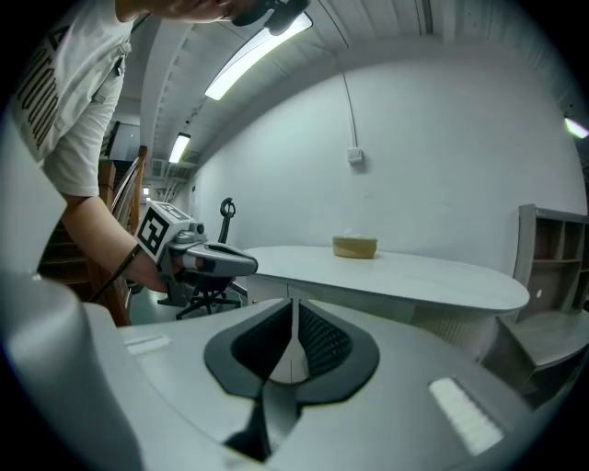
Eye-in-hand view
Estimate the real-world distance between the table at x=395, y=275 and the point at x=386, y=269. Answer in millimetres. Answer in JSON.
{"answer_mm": 68}
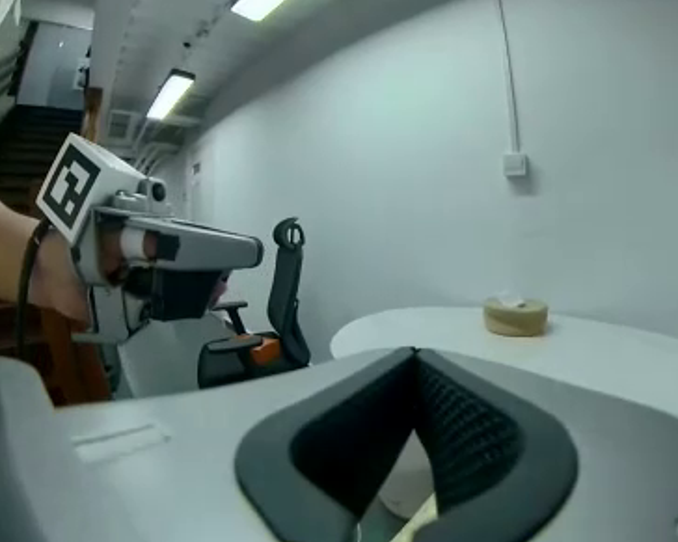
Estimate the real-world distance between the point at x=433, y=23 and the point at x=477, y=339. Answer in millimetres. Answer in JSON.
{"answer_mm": 1424}
